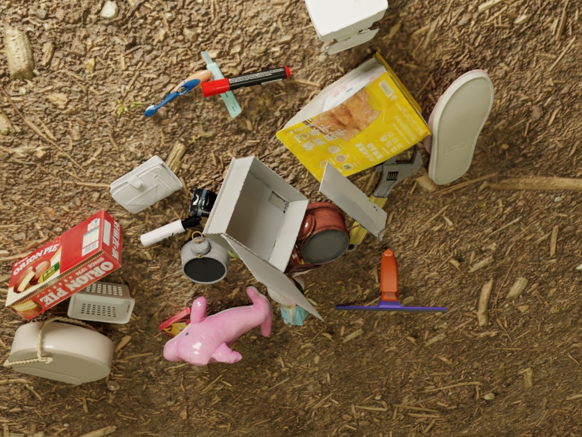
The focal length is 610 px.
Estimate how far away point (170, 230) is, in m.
1.179
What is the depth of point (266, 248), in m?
0.955
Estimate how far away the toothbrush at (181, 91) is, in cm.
99.4
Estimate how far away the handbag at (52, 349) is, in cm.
132.7
